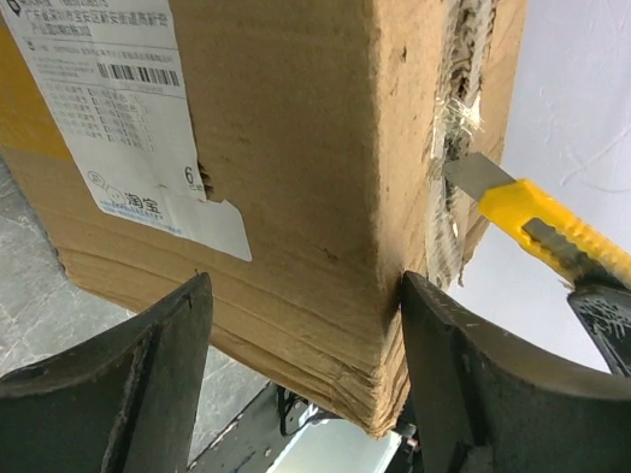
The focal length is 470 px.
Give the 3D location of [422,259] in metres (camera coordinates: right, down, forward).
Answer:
(0.036, 0.008, 0.158)

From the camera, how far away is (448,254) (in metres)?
0.196

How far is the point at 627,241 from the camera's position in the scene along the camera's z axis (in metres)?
0.615

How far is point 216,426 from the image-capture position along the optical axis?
40.6 cm

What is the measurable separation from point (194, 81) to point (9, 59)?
7.1cm

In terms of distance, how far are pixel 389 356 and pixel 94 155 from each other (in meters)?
0.111

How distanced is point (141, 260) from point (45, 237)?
0.085 metres

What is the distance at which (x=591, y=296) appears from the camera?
0.166 metres

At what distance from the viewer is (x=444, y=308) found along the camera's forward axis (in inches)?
4.41

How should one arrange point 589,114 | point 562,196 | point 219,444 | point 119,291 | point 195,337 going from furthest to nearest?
1. point 562,196
2. point 589,114
3. point 219,444
4. point 119,291
5. point 195,337

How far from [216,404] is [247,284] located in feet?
0.935

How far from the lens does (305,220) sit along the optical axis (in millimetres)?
116

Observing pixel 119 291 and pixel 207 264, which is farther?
pixel 119 291

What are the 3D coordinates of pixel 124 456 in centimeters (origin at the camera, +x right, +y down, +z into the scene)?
(-3.2, 3.7, 7.9)

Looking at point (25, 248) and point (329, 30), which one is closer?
point (329, 30)

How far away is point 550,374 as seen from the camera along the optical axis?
0.073m

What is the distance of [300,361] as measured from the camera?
0.528 ft

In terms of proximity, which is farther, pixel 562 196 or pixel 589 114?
pixel 562 196

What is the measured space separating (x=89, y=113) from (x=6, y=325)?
0.145 metres

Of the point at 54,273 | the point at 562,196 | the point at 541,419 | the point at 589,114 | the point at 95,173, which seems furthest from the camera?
the point at 562,196

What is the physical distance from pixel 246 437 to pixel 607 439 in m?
0.449

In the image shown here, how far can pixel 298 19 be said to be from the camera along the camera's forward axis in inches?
3.31

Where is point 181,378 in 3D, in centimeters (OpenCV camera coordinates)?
(-3.2, 3.4, 11.3)
